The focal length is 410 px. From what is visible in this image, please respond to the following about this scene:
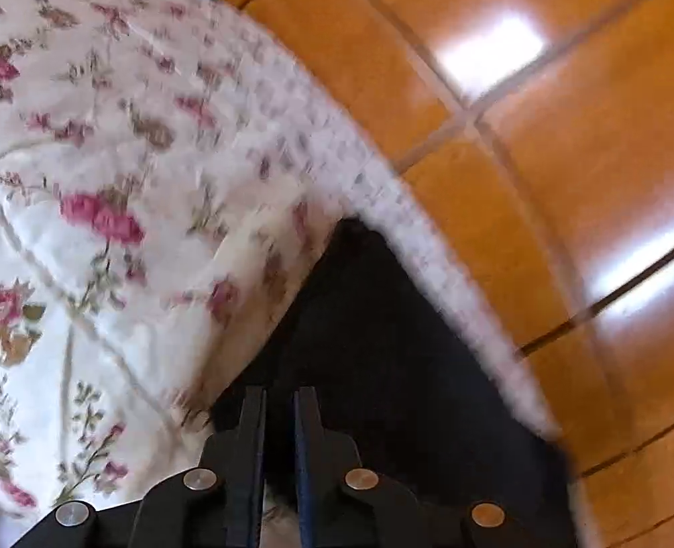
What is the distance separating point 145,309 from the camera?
121 millimetres

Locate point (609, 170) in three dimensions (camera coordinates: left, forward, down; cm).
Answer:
(-44.0, 54.1, -16.4)

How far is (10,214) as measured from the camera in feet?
0.324

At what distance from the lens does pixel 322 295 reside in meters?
0.200

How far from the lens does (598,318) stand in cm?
62.1

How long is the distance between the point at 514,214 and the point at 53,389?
2.109ft

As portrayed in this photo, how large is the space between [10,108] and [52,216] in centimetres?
5.4

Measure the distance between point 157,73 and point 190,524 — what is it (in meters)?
0.233

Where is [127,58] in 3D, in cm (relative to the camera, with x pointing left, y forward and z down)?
(11.4, 18.8, -12.4)

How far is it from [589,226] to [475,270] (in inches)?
8.38

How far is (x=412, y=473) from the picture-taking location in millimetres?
169

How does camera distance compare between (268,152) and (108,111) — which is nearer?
(108,111)

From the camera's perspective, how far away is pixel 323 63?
59.6 centimetres

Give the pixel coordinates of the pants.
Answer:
(396, 349)

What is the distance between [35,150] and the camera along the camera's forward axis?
0.113 metres

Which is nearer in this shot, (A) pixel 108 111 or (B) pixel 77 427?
(B) pixel 77 427

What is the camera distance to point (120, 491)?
98mm

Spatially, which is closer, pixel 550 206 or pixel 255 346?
pixel 255 346
